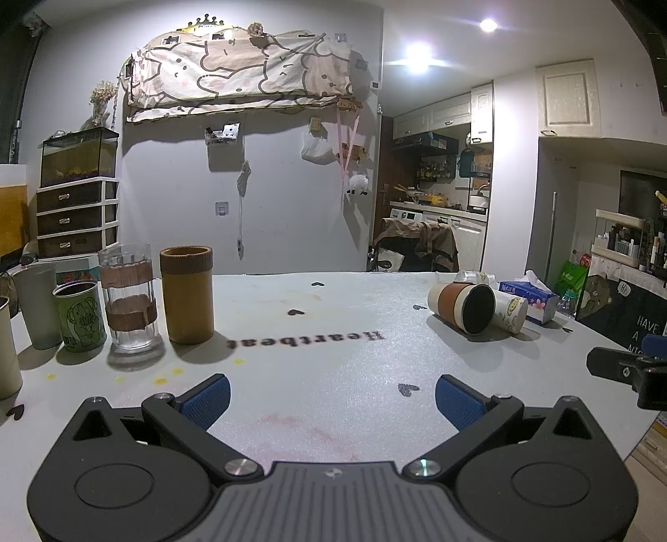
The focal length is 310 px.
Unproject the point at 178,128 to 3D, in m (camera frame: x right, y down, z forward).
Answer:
(-0.618, -0.704, 0.988)

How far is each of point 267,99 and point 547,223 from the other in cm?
170.6

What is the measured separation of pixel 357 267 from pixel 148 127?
44.00 inches

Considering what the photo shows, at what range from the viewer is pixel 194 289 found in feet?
1.178

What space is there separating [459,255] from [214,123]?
194.4cm

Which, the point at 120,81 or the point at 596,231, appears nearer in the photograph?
the point at 120,81

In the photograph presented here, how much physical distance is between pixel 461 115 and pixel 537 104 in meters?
0.907

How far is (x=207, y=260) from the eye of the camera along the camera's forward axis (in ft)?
1.197

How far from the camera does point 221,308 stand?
1.641 ft

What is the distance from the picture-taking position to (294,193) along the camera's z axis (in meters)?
1.224

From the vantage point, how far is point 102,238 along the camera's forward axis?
88.6 centimetres

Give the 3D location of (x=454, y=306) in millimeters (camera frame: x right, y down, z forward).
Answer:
(185, 2, 453)

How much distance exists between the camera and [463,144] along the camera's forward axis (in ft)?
8.597

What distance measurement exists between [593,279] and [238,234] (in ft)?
5.869

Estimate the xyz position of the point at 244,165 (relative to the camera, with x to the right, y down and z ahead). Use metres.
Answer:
(-0.356, -0.558, 1.128)

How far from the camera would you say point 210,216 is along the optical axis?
3.814 feet

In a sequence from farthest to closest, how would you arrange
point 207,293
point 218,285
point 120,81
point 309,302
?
point 120,81 > point 218,285 > point 309,302 > point 207,293

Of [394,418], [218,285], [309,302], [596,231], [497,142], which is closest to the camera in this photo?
[394,418]

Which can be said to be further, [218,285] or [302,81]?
[302,81]

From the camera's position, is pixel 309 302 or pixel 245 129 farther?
pixel 245 129

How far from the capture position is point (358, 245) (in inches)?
54.28

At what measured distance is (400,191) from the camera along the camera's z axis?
3.252 meters

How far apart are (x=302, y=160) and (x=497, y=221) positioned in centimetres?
139.9
